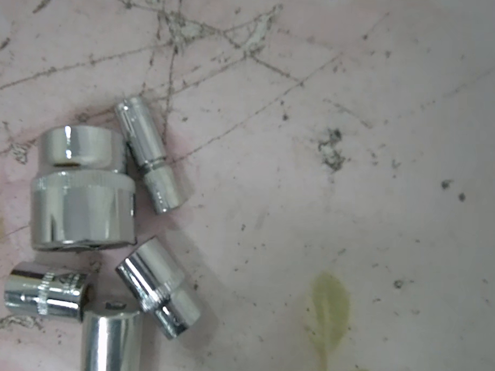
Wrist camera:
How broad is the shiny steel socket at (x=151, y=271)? I'd put it at 0.017 metres.
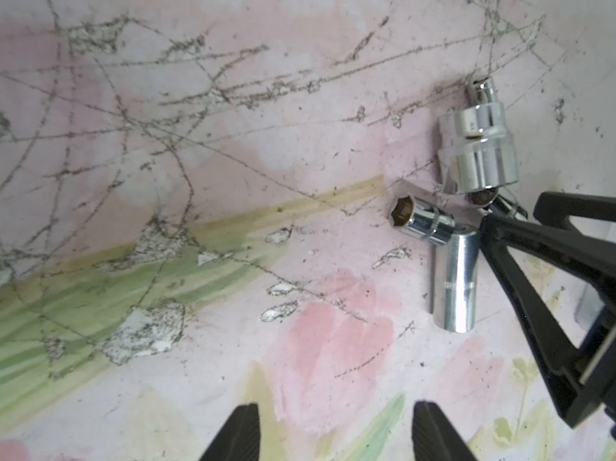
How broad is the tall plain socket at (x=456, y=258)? I'd put it at 0.020 metres.
